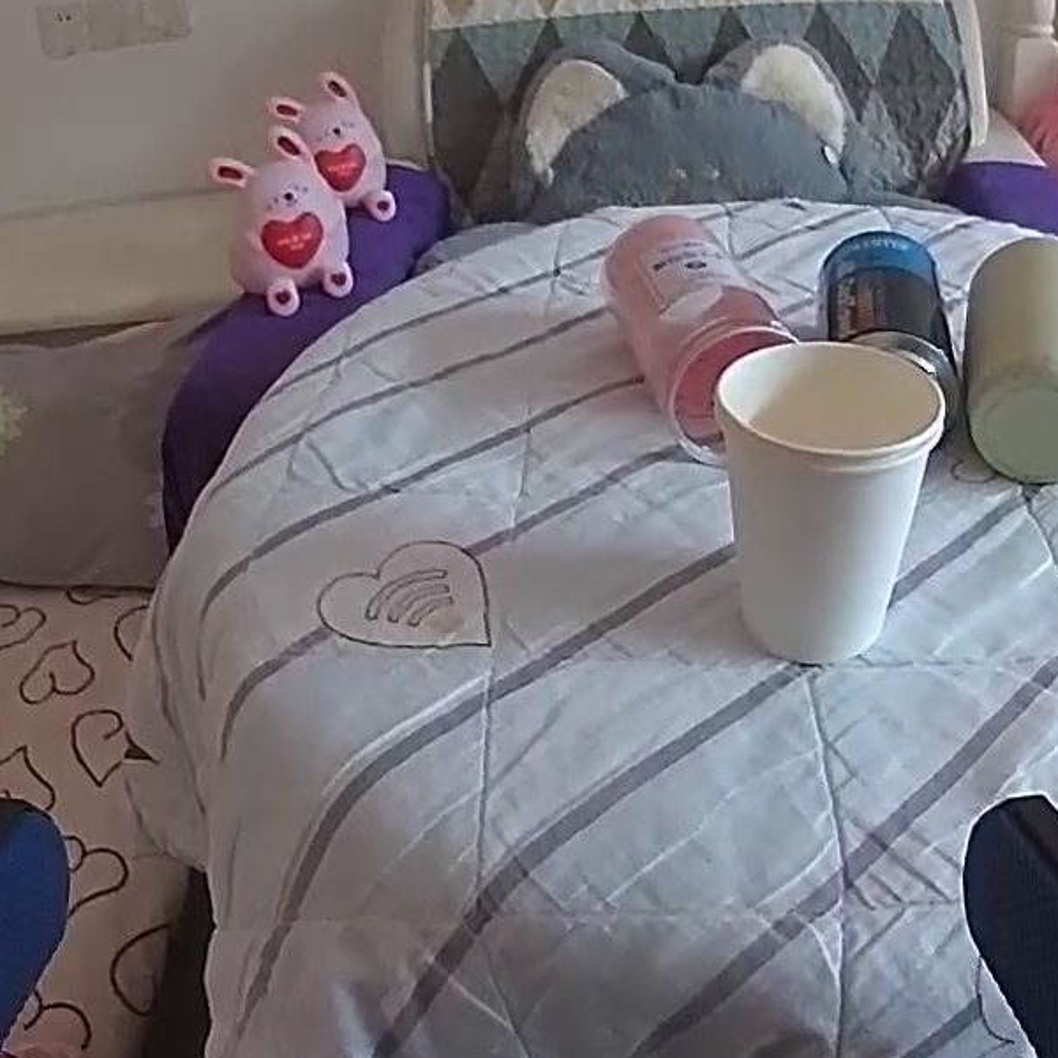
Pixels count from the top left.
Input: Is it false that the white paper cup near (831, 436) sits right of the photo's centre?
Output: no
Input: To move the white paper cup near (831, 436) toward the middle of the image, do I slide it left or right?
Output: left
